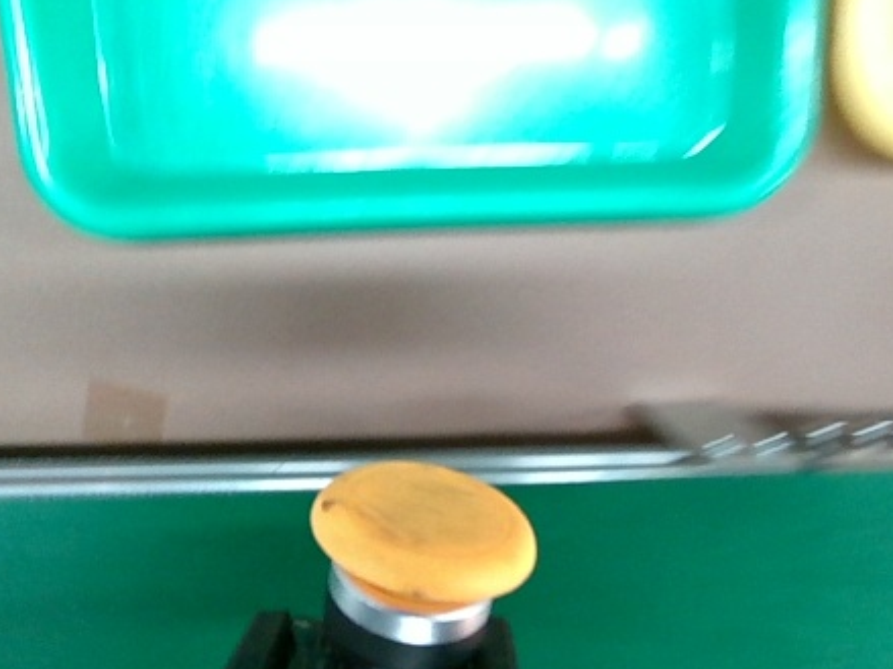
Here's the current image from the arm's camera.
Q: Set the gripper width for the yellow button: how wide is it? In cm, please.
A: 3.8 cm
